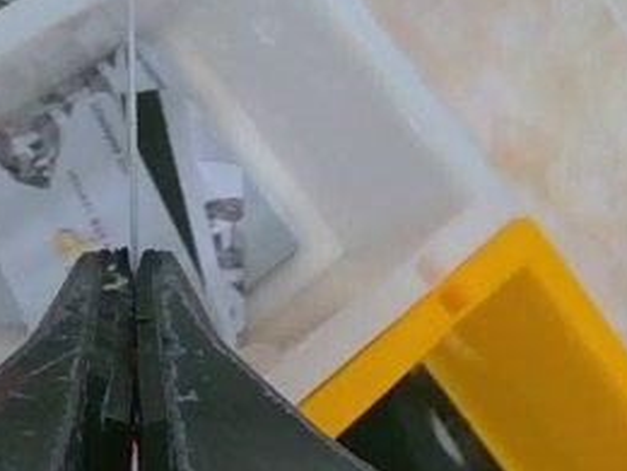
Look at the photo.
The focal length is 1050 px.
What is the true 3D distance from the spot at <522, 247> to the spot at <572, 339>?
A: 4.7 centimeters
B: 2.8 centimeters
C: 7.9 centimeters
D: 1.6 centimeters
Answer: B
How far does the spot at <555, 223> lie from the point of view of this shot?
A: 22.8 centimeters
B: 68.1 centimeters
C: 39.4 centimeters
D: 13.2 centimeters
Answer: C
how far between the spot at <555, 223> and the spot at <577, 148>
A: 6.1 centimeters
B: 3.2 centimeters
C: 1.7 centimeters
D: 11.7 centimeters
Answer: B
Judge whether the spot at <165, 361> lies more than 7.8 centimeters away from the camera.
A: No
B: Yes
Answer: B
Find the depth of the spot at <116, 177>.
A: 17.7 centimeters
B: 31.7 centimeters
Answer: B
Looking at this photo, would you say the spot at <541, 380> is nearer to the camera than the spot at <577, 148>?
A: Yes
B: No
Answer: A
the depth at the spot at <572, 339>?
A: 29.2 centimeters
B: 13.8 centimeters
Answer: A
Is the spot at <522, 247> more distant from the camera than 20 centimeters?
A: No
B: Yes
Answer: B
